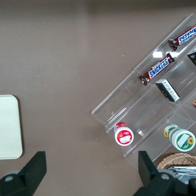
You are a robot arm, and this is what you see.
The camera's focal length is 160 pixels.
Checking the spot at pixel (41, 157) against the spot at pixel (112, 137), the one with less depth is the spot at pixel (41, 157).
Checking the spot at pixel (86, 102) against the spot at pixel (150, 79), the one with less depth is the spot at pixel (150, 79).
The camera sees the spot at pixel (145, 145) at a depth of 21.4 inches.
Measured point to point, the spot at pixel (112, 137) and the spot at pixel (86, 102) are 6.4 inches apart.
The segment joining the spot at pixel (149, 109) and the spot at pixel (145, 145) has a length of 5.4 inches.
